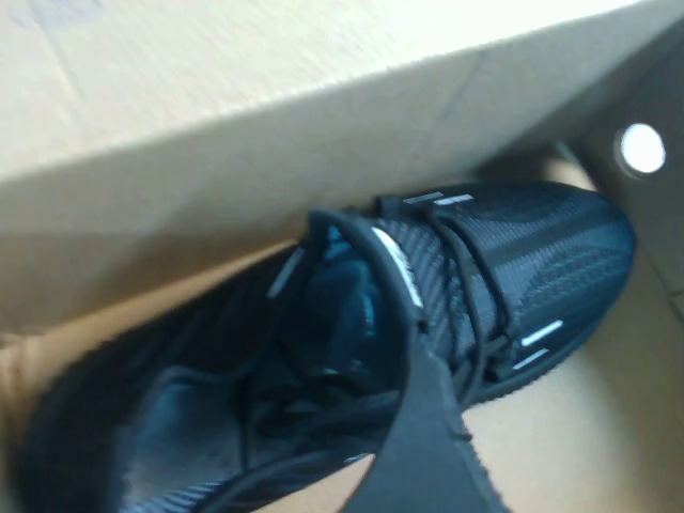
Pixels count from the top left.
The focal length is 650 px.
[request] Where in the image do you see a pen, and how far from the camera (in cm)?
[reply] I don't see a pen.
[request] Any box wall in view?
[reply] Yep
